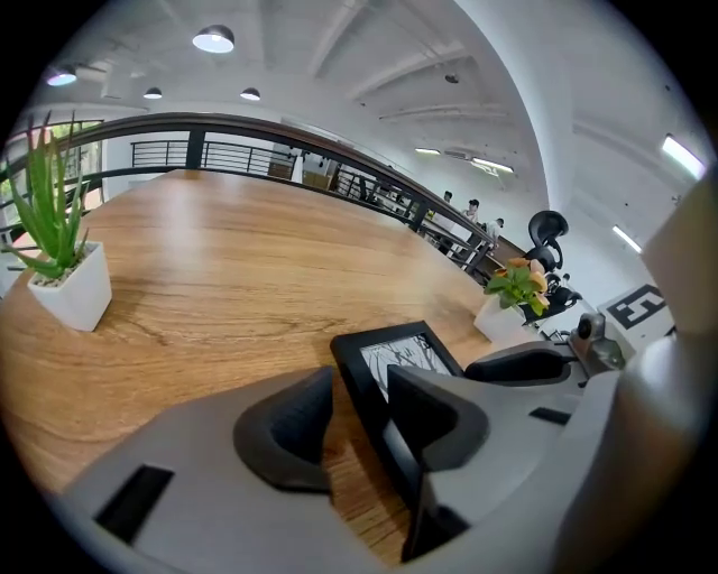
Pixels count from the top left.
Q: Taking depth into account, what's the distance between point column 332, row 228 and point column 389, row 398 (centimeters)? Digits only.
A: 32.3
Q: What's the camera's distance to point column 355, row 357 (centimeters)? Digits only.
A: 11.6
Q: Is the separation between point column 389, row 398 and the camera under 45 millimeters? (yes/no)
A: No.
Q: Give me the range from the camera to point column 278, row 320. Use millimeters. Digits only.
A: 126
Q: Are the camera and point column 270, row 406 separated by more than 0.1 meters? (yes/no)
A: No.
